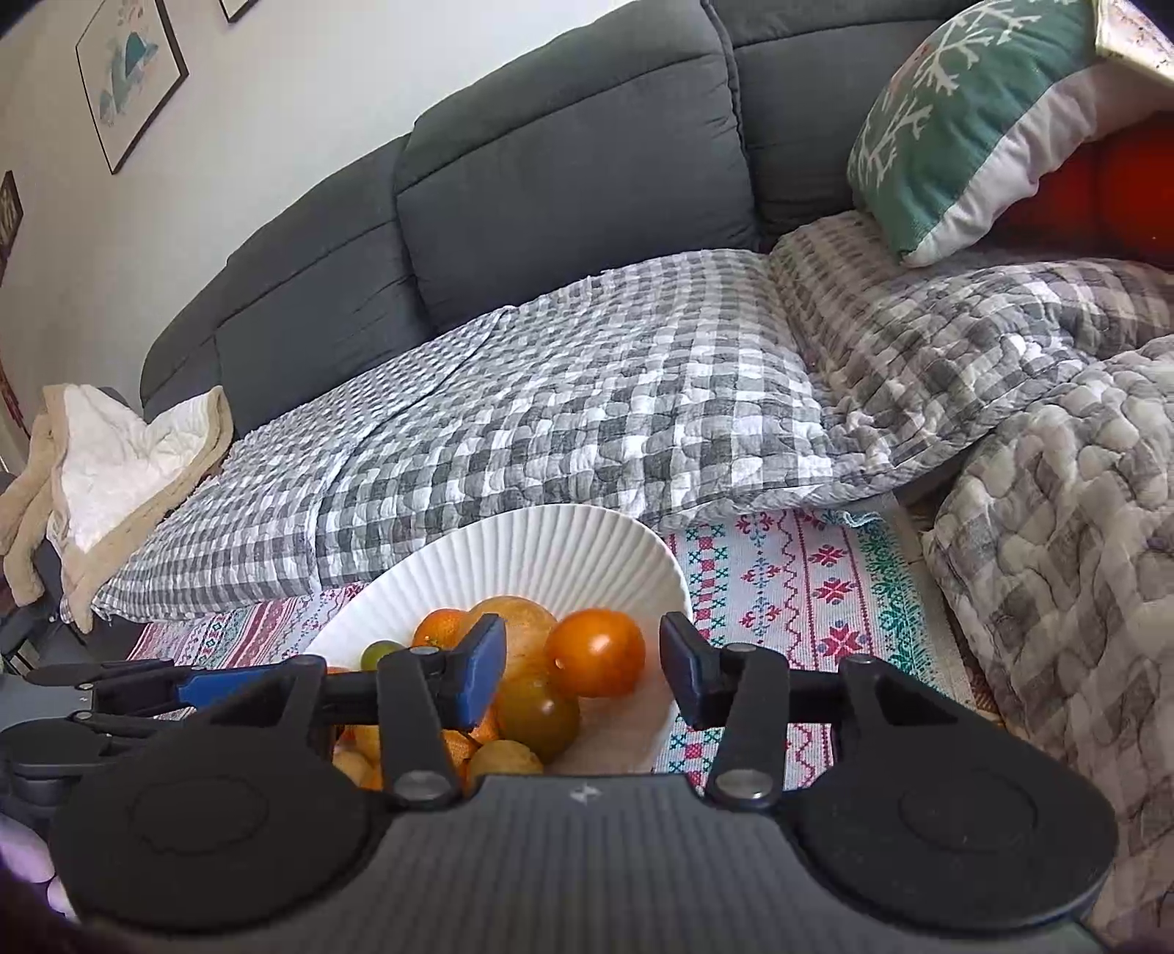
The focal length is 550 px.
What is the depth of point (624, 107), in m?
0.591
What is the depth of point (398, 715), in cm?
7.1
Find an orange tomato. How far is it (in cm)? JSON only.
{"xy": [596, 647], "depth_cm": 16.8}
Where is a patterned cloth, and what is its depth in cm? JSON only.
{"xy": [658, 392], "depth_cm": 30.9}
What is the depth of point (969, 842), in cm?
3.7
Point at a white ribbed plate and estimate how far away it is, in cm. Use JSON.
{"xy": [569, 558], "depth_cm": 25.3}
